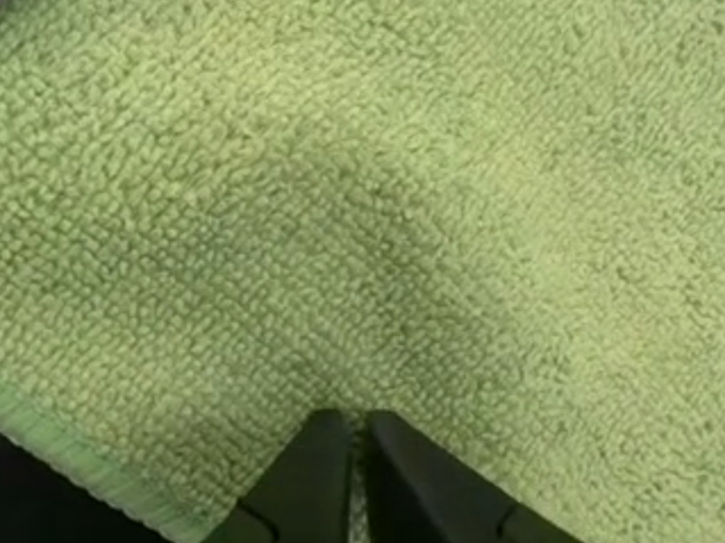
From this vantage point, how far off is point x=655, y=48?
a) 13.3 centimetres
b) 8.1 centimetres
a)
depth from camera for point x=196, y=176
a) 19.7 centimetres
b) 9.9 centimetres
c) 77.5 centimetres
d) 39.0 centimetres
b)
Say the depth of point x=335, y=230.
a) 5.3 centimetres
b) 21.4 centimetres
c) 10.7 centimetres
c)
